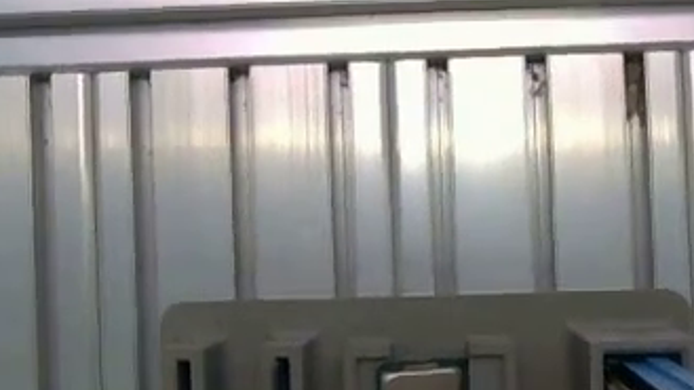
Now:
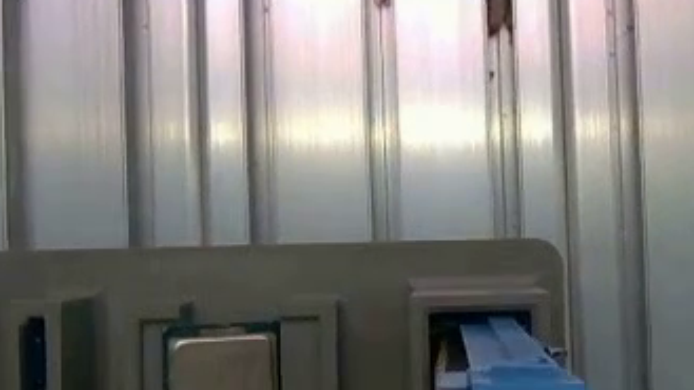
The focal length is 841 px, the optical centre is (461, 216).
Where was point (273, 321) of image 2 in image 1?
[461, 358]
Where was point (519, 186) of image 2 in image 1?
[652, 243]
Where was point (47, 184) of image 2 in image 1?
[268, 244]
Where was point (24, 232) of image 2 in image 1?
[248, 283]
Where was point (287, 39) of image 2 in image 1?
[464, 125]
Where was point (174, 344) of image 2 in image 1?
[386, 378]
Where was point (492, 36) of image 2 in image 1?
[628, 121]
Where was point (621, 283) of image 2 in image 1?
out of view
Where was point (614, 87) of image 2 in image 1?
out of view
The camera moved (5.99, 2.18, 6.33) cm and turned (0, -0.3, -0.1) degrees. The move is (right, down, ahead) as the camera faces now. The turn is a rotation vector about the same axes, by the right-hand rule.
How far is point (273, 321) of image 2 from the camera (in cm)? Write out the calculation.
In image 1: (461, 358)
Lens distortion: small
Without the rotation = (461, 358) rotated by (0, 0.3, 0.1) degrees = (465, 358)
Shift in x = 465 - 273 = 192 px
Pixels from centre = 465 - 461 = 4 px
Depth = (focal length × move right - pixels from centre × move ahead) / shift = (841 × 5.99 - 4 × 6.33) / 192 = (5037.59 - 25.32) / 192 = 5012.27 / 192 = 26.1 cm
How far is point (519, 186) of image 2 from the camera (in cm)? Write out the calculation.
In image 1: (652, 243)
Lens distortion: small
Without the rotation = (652, 243) rotated by (0, 0.3, 0.1) degrees = (657, 243)
Shift in x = 657 - 519 = 138 px
Pixels from centre = 657 - 461 = 196 px
Depth = (focal length × move right - pixels from centre × move ahead) / shift = (841 × 5.99 - 196 × 6.33) / 138 = (5037.59 - 1240.68) / 138 = 3796.91 / 138 = 27.5 cm
